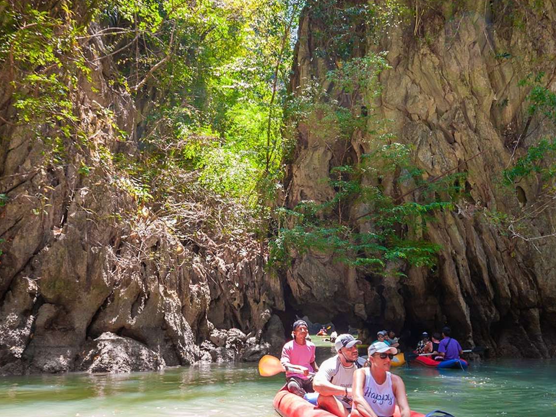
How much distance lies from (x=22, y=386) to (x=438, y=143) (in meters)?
12.4

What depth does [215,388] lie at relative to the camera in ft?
29.5

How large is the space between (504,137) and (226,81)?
9462 mm

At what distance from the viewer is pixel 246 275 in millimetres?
15132

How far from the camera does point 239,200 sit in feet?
50.1

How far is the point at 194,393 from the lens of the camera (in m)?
8.36

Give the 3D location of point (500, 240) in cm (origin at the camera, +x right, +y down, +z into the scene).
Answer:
(673, 98, 1475)

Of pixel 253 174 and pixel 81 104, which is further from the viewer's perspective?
pixel 253 174

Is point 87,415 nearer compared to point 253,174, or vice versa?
point 87,415

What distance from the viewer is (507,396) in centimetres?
767

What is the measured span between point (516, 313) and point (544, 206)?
11.4ft

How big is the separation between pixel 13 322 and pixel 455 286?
11.6 metres

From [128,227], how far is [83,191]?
1.34 meters

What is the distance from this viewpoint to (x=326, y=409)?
5.28 metres

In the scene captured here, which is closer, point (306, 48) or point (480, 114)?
point (480, 114)

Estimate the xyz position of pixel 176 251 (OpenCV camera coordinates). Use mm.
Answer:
(-2491, 1061, 12928)

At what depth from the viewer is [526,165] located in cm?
1444

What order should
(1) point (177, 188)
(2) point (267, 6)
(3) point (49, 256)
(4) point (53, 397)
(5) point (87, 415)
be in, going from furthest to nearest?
(2) point (267, 6), (1) point (177, 188), (3) point (49, 256), (4) point (53, 397), (5) point (87, 415)

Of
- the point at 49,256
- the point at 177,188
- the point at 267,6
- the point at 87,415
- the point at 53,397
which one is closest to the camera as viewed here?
the point at 87,415

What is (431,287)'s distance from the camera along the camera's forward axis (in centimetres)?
1654

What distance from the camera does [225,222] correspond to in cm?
1481

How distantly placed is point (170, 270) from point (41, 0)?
665cm

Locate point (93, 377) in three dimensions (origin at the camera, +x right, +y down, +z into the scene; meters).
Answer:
(-3.49, 3.25, 10.11)
